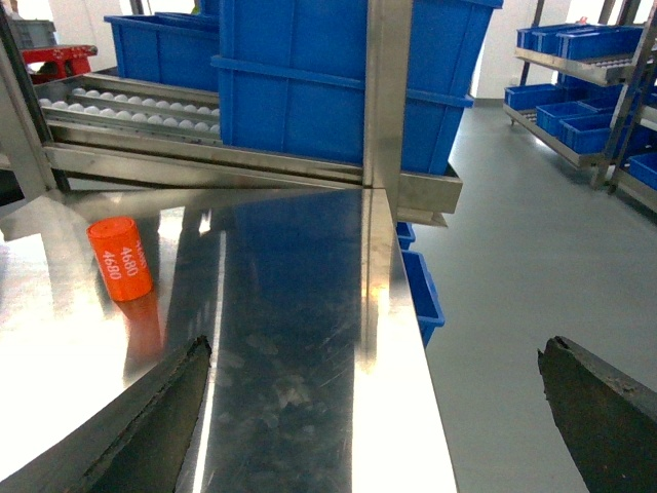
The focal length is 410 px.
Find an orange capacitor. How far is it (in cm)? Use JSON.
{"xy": [115, 240], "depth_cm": 42.1}
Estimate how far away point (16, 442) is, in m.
0.308
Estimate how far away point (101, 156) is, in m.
0.733
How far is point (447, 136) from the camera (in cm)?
78.5
